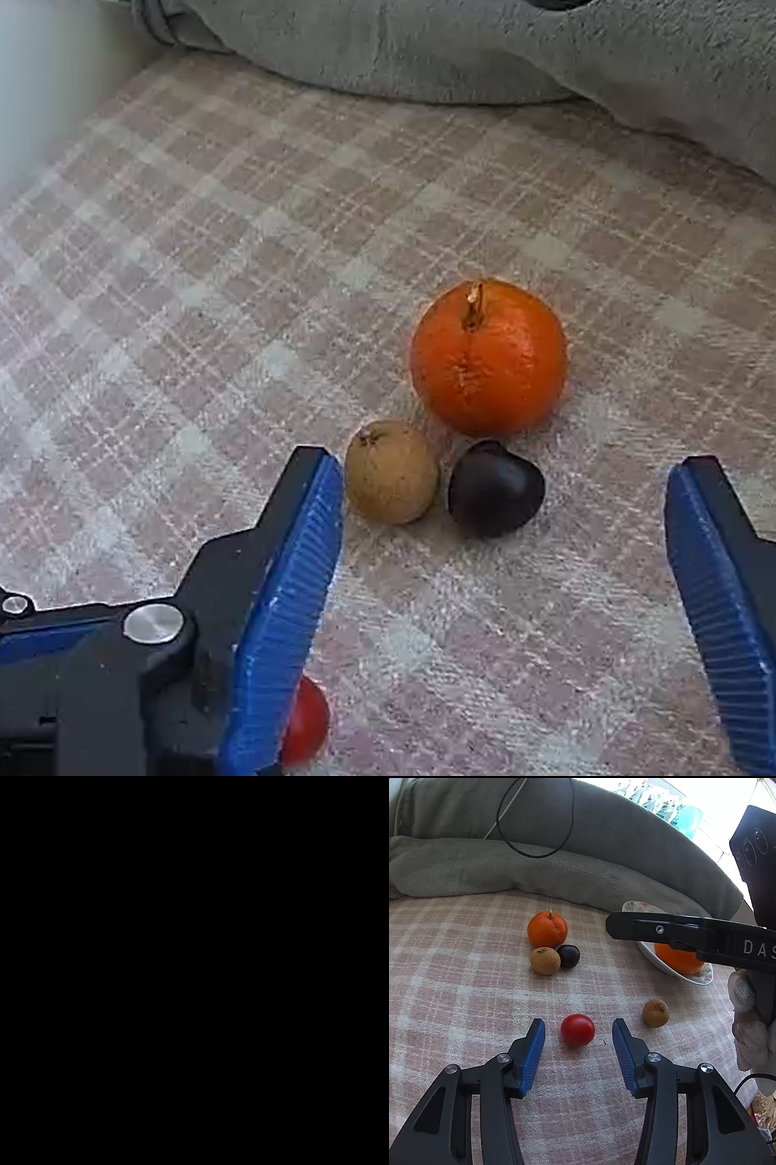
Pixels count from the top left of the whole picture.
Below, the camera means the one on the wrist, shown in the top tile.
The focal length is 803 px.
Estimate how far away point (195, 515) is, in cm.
21.7
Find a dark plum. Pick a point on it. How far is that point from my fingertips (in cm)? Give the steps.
Where the fingertips would meet: at (503, 489), depth ~ 12.9 cm
Dark plum: at (494, 489), depth ~ 18.6 cm
Forward = object depth - fingertip depth = 18.6 - 12.9 = 5.7 cm
Right of the fingertips ~ -0.2 cm
Down from the fingertips ~ 1.6 cm
Total distance = sqrt(forward**2 + right**2 + down**2) = sqrt(5.7**2 + (-0.2)**2 + 1.6**2) = 5.9 cm
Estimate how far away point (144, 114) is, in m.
0.364
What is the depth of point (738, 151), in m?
0.238
